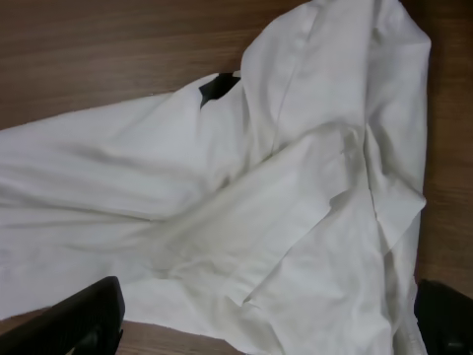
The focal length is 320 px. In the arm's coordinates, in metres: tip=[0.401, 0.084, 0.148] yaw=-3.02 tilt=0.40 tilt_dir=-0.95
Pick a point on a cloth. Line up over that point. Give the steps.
Cloth: pixel (290, 197)
Where the gripper would land: (314, 210)
Gap right in the picture ≈ -0.018 m
Gap up in the picture ≈ 0.008 m
Picture right, in the arm's axes = (cos(yaw), sin(yaw)) = (cos(-3.02), sin(-3.02)) = (-0.993, -0.121)
Picture up, in the arm's axes = (-sin(yaw), cos(yaw)) = (0.121, -0.993)
Move = gap right × picture right + gap up × picture up = -0.018 × (-0.993, -0.121) + 0.008 × (0.121, -0.993) = (0.019, -0.006) m
New position = tip + move = (0.401, 0.084) + (0.019, -0.006) = (0.420, 0.078) m
Length of the move = √(0.019² + (-0.006)²) = 0.01992 m
Lined up before moving (within 0.02 m)? 0.01992 < 0.02, so yes
